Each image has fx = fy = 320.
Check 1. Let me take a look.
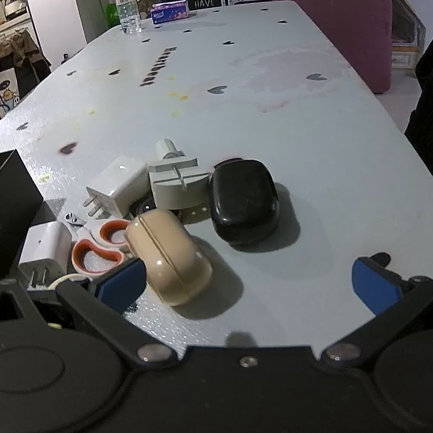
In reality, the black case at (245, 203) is 0.051 metres wide.
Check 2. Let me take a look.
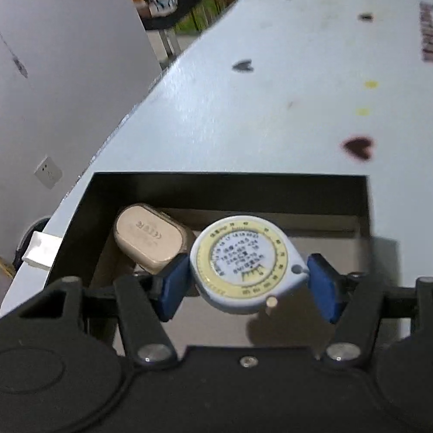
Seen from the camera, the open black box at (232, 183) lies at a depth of 0.207 metres.
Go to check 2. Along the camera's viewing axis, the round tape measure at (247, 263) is 0.127 metres out.
